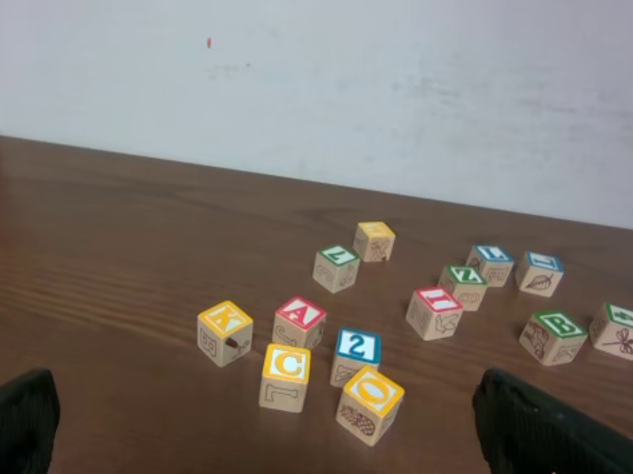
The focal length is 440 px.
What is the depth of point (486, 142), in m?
0.554
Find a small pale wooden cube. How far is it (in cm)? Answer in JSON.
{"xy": [621, 329], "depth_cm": 34.8}
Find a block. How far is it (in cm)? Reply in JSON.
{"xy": [371, 395], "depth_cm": 26.7}
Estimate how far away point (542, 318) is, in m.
0.346
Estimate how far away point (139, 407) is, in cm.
28.0
